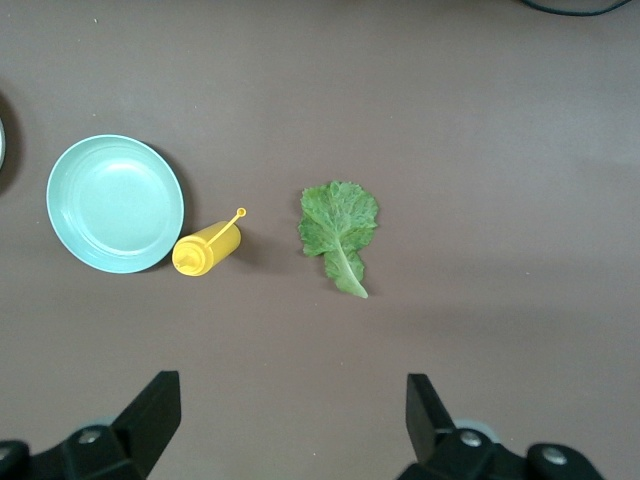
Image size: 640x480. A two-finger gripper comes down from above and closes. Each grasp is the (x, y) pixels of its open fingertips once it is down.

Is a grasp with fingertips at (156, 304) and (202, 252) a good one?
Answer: No

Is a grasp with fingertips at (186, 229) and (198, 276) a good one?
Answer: Yes

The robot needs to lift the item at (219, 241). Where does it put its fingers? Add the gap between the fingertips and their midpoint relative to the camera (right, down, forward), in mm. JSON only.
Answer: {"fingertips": [[174, 229], [220, 278]], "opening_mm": 78, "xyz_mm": [-148, 15, 458]}

